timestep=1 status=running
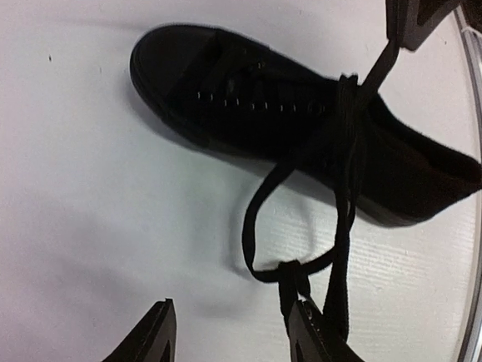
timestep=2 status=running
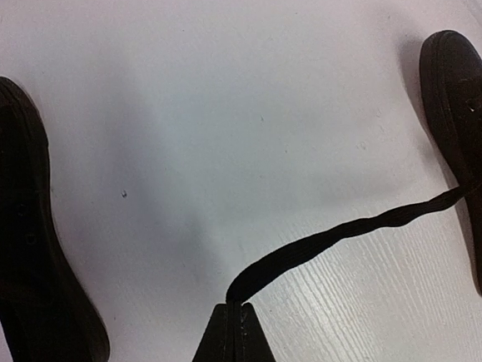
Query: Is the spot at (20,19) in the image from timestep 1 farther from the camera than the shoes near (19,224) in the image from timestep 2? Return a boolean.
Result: true
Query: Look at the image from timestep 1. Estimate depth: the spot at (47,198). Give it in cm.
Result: 18.0 cm
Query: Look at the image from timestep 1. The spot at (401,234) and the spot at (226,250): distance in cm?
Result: 13.4 cm
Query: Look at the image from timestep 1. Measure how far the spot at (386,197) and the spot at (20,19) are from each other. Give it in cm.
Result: 41.1 cm
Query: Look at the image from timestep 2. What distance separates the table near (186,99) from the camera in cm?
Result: 19.5 cm
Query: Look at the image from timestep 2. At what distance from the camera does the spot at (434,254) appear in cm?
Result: 18.5 cm
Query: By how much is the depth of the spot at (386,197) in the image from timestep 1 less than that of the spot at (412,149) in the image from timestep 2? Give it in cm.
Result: 3.4 cm
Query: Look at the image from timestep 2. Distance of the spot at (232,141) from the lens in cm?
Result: 19.2 cm
